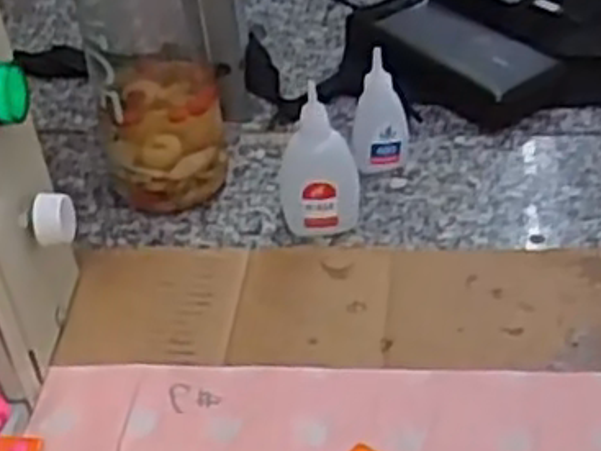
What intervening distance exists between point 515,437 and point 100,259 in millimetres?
264

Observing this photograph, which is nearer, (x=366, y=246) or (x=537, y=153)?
(x=366, y=246)

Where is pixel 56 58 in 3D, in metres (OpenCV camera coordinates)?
(-0.182, -0.124, 0.810)

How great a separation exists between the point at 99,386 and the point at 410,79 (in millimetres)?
302

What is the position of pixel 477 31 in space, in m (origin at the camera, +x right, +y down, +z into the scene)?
(0.120, -0.131, 0.733)

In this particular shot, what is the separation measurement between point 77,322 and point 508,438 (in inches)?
9.22

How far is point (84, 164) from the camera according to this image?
706 mm

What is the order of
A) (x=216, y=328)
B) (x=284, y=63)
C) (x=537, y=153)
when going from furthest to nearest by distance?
1. (x=284, y=63)
2. (x=537, y=153)
3. (x=216, y=328)

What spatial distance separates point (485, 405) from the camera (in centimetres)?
49.5

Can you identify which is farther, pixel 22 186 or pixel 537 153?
pixel 537 153

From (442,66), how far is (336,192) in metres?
0.145

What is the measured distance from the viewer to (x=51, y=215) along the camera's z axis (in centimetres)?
51.5

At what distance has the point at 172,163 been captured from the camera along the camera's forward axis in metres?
0.637

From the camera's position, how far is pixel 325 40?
812 mm

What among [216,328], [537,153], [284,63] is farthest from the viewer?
[284,63]

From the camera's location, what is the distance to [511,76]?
0.695 metres

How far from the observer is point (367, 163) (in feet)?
2.175

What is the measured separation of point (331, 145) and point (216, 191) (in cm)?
9.4

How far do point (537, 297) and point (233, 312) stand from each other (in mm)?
158

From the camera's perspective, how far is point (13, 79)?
18.80 inches

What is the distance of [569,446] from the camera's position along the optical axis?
0.470 metres

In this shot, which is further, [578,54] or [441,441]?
[578,54]

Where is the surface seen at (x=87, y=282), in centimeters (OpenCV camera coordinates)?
(-11.8, 3.2, 60.0)
